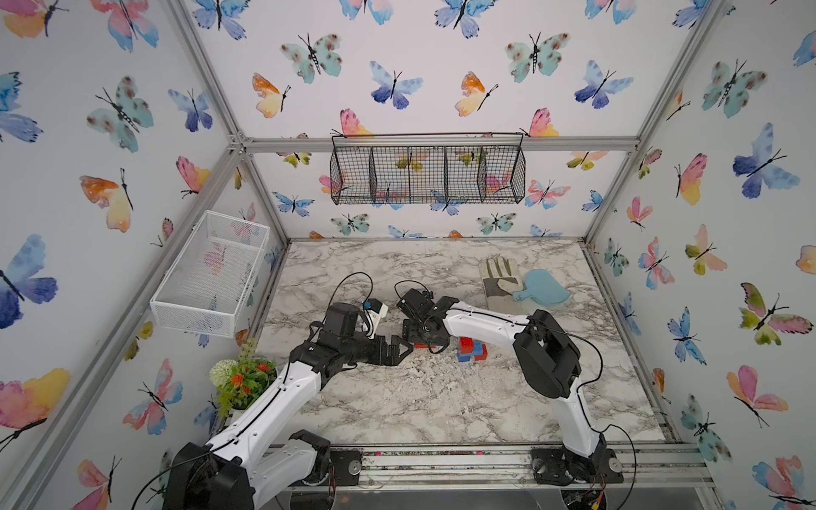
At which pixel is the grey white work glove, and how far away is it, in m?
(506, 271), 1.123 m
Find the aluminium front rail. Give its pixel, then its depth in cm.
(468, 466), 76.4 cm
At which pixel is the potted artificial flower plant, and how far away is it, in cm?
(239, 382), 69.1 cm
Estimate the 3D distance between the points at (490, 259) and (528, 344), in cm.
65.1
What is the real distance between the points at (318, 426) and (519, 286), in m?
0.741
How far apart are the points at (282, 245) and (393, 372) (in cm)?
69.9
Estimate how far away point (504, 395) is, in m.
0.864
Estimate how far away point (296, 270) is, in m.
1.153
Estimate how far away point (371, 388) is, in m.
0.876
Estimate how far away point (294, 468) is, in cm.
57.9
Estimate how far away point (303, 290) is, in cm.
108.7
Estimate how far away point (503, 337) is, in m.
0.566
